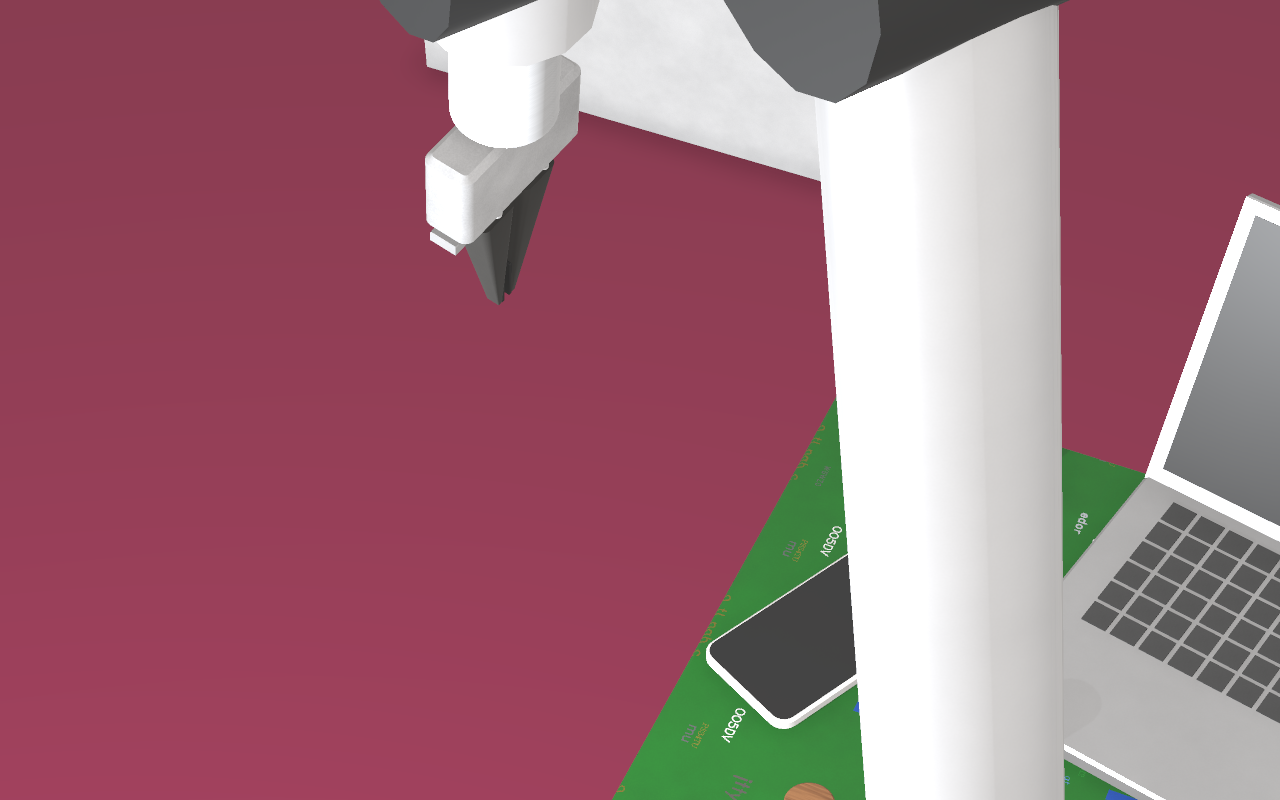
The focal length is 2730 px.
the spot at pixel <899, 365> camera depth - 88 centimetres
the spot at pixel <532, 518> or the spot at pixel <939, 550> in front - The spot at pixel <939, 550>
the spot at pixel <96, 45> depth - 299 centimetres
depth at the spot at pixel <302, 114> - 290 centimetres
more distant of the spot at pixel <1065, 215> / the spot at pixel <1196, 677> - The spot at pixel <1065, 215>
